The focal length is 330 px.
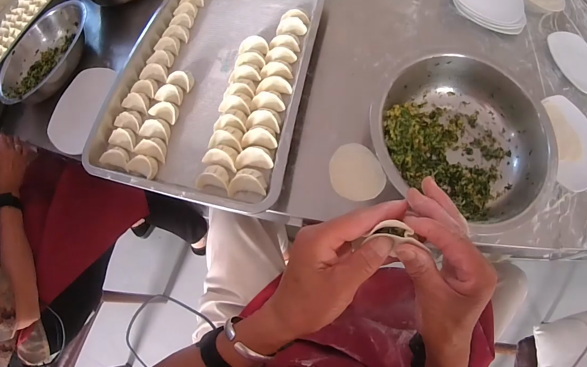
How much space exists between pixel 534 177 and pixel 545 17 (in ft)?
1.79

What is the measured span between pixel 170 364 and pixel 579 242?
0.63 meters

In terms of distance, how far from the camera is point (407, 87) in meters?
0.46

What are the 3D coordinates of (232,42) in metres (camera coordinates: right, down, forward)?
(-0.121, -0.259, 0.569)

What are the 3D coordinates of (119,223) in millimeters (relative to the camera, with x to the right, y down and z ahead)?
(-394, 98, 661)

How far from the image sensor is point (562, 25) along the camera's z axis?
1.848 ft

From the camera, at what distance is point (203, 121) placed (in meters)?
0.52

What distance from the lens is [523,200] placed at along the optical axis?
37.2 centimetres

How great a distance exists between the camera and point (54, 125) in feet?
1.75

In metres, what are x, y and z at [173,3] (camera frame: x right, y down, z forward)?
(-0.277, -0.380, 0.604)

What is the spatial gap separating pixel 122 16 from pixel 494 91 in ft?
2.92

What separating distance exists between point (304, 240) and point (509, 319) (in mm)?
504

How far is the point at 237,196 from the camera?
0.47 m

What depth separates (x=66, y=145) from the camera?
0.53 metres

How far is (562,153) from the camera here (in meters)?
0.44

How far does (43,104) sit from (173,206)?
462 mm

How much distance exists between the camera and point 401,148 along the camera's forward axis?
432mm
